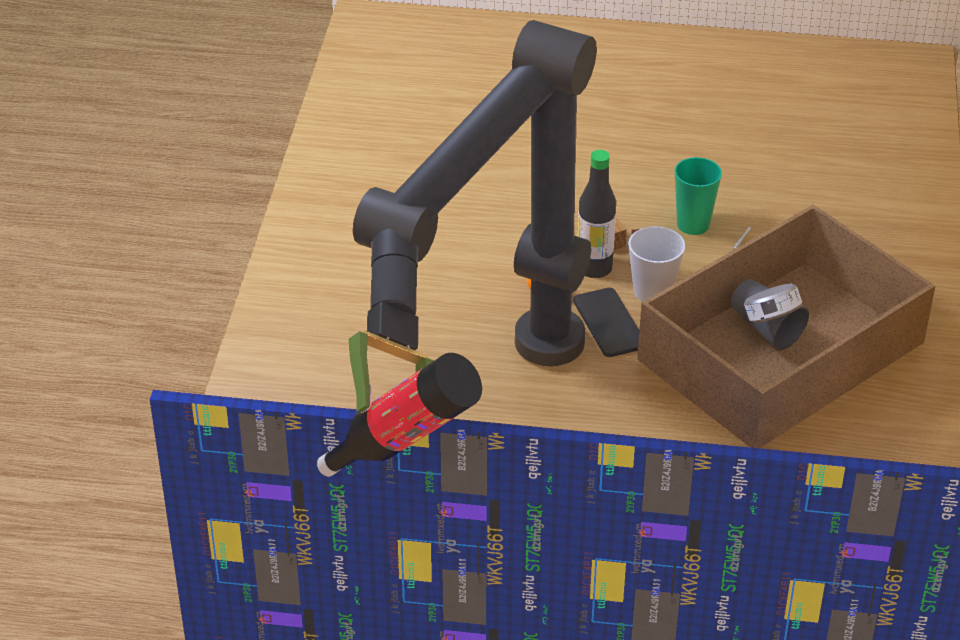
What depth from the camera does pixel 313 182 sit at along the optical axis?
3.55 meters

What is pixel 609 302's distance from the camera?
3308 mm

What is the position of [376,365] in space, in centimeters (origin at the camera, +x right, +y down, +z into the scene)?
(-16.2, 7.1, 320.9)

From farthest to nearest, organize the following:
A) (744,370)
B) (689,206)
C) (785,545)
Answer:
(689,206)
(744,370)
(785,545)

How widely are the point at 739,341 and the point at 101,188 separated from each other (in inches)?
77.82

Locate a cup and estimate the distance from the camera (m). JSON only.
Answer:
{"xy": [696, 193], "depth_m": 3.376}

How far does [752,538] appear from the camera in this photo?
290.2 centimetres

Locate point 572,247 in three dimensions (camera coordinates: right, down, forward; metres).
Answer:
(0.139, -0.109, 3.080)

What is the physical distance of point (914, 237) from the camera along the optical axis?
11.303 feet

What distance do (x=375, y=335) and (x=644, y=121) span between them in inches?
43.21

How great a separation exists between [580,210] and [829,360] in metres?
0.49

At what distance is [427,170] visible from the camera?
285.4cm

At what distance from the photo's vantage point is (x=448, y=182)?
9.350 ft

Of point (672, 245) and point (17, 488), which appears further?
point (17, 488)

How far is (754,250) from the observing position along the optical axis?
3.26 meters

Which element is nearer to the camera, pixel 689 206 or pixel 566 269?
pixel 566 269

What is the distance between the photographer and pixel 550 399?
315.3 centimetres

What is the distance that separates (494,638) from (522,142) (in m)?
0.95
